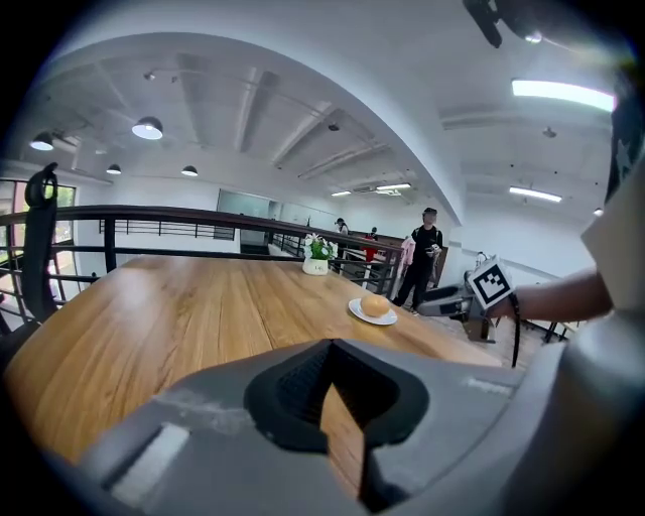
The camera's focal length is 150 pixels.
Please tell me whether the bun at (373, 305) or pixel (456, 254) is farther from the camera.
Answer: pixel (456, 254)
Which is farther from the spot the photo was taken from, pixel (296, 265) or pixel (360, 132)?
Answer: pixel (360, 132)
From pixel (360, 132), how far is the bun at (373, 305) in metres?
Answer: 3.81
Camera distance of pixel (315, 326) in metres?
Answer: 0.34
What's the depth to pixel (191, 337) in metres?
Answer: 0.20
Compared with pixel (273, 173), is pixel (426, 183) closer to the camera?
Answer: yes
